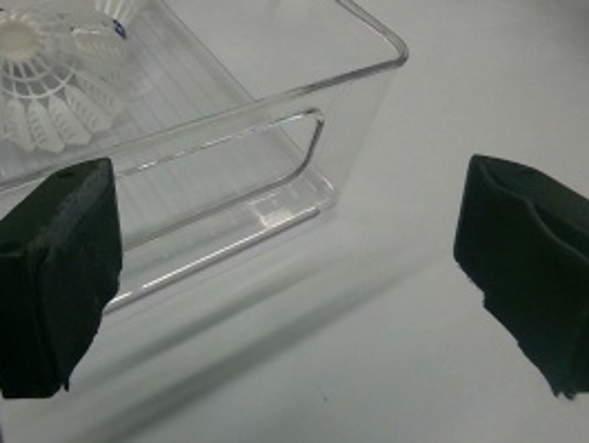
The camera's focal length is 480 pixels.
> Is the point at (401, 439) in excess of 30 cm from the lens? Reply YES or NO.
NO.
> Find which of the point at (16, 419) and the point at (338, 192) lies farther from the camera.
The point at (338, 192) is farther.
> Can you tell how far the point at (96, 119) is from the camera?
It's roughly 21.6 cm from the lens.
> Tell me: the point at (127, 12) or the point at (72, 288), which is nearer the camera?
It looks like the point at (72, 288) is nearer.
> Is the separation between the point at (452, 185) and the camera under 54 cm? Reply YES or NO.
YES.
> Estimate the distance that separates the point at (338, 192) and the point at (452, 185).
5.9 cm
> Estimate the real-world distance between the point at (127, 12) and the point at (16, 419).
Around 18.4 cm, point to point.
